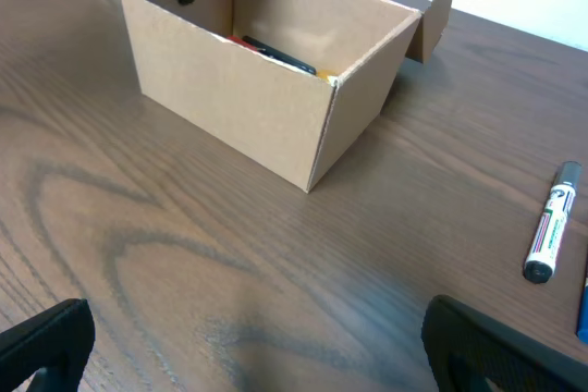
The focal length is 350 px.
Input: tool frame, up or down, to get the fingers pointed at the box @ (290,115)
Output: In the gripper's own frame, the vertical direction toward the box @ (290,115) is up.
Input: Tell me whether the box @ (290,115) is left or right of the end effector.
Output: I'd say right.
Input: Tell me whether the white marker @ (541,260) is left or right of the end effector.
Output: I'd say right.
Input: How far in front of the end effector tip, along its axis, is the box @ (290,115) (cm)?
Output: Looks like 16.4 centimeters.
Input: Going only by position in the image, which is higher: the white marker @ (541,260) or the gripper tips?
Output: The white marker @ (541,260) is higher in the image.
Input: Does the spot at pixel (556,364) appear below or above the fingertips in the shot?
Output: In the shot, the spot at pixel (556,364) is below the fingertips.
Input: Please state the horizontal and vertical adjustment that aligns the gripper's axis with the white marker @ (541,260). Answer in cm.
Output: The gripper should go 19.3 centimeters to the right and 6.7 centimeters down.
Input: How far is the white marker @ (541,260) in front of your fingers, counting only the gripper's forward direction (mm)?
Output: Roughly 125 millimeters.
